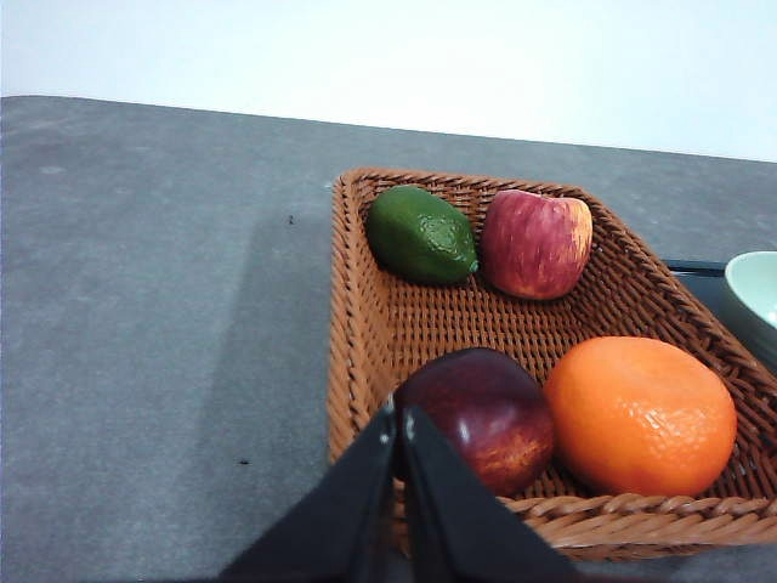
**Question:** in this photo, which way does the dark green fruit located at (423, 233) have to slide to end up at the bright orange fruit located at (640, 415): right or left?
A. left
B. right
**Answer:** B

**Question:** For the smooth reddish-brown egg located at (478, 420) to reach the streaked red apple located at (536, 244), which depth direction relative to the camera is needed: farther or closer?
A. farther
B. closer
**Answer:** A

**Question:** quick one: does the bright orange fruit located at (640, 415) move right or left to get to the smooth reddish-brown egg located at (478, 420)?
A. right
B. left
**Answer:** B

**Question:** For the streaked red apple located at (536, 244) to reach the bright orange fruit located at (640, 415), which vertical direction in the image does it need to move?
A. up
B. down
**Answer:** B

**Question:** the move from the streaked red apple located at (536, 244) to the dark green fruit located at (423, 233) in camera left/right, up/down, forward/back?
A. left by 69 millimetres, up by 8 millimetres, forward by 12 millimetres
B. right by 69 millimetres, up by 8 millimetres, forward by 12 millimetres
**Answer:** A

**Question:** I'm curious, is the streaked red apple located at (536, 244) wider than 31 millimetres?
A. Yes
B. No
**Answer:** A

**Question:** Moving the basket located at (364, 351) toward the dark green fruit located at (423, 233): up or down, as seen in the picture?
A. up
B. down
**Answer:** A

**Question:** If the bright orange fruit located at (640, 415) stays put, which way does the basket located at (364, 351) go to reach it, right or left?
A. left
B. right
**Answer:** B

